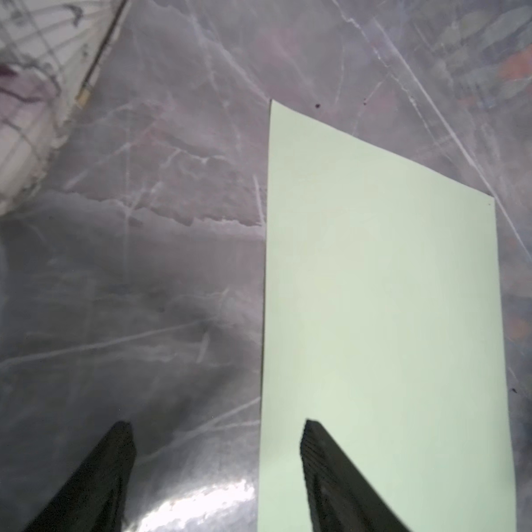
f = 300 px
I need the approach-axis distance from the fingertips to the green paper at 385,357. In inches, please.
2.3 inches more.
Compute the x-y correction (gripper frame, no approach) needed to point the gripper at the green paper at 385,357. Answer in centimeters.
It's 8.6 centimeters to the right and 2.3 centimeters down in the gripper's frame.
